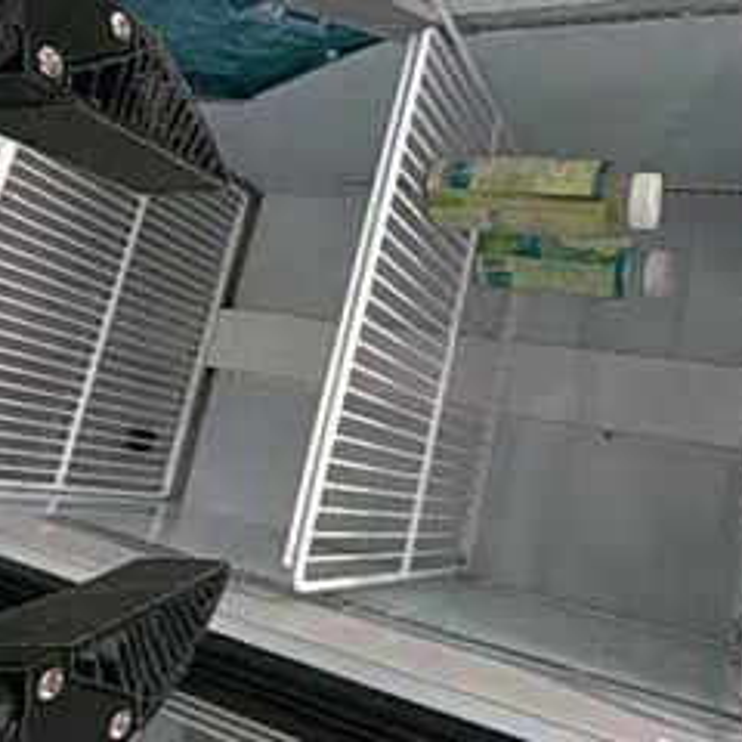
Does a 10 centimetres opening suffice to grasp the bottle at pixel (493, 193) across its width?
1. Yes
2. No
1
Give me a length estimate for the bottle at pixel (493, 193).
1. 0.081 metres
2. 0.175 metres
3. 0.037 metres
2
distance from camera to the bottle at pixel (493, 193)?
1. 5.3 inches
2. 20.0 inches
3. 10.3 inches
2
